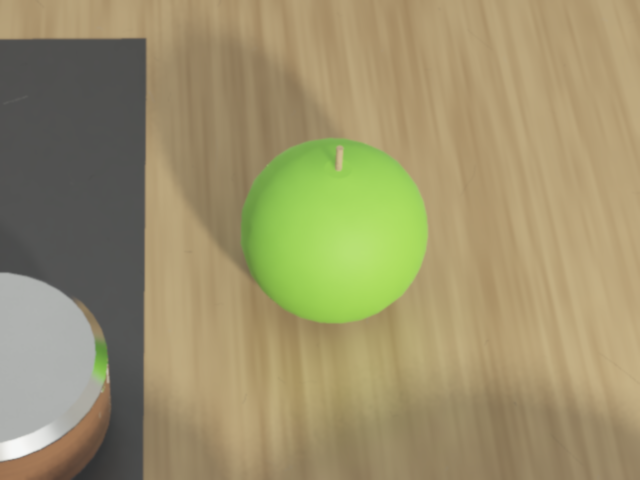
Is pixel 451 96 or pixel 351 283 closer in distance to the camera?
pixel 351 283

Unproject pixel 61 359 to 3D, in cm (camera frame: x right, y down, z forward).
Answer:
(-8.8, 4.1, 62.3)

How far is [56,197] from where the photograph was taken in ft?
2.38

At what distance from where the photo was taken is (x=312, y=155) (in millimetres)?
658

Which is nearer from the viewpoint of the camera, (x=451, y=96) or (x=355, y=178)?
(x=355, y=178)

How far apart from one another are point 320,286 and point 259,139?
12.3 centimetres

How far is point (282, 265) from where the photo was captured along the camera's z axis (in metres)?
0.65

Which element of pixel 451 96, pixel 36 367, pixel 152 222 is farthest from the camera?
pixel 451 96

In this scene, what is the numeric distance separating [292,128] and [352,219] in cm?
12.5

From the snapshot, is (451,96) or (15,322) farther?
(451,96)

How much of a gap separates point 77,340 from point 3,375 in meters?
0.03

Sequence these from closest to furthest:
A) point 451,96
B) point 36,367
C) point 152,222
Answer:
point 36,367
point 152,222
point 451,96

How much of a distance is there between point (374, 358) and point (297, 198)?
7.1cm

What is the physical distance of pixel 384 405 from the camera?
26.00 inches

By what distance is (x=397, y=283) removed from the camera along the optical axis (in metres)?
0.66

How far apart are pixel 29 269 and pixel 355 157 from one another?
136 mm

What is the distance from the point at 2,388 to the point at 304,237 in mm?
117

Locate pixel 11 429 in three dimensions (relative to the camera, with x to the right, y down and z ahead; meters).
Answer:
(-0.102, 0.062, 0.602)

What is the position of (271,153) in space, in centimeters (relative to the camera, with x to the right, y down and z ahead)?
(-2.0, -3.5, 74.8)

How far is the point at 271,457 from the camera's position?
0.64 m

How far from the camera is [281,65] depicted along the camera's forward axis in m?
0.79

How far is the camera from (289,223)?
0.65 meters

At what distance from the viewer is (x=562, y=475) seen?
64.2 cm
